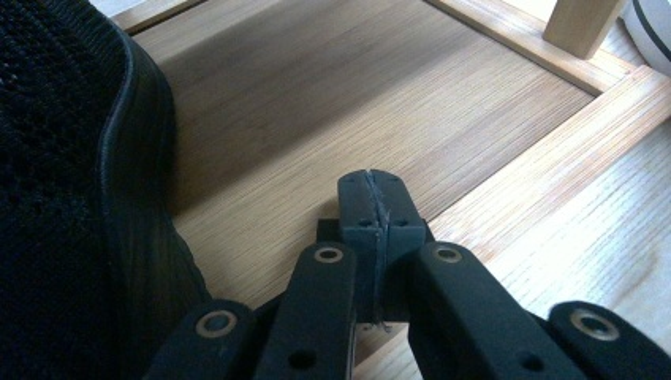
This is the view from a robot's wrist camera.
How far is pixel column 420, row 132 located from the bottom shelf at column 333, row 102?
That's roughly 4.0 cm.
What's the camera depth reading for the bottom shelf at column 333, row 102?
14.8 cm.
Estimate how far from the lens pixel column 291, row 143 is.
Estimated at 13.9 cm.
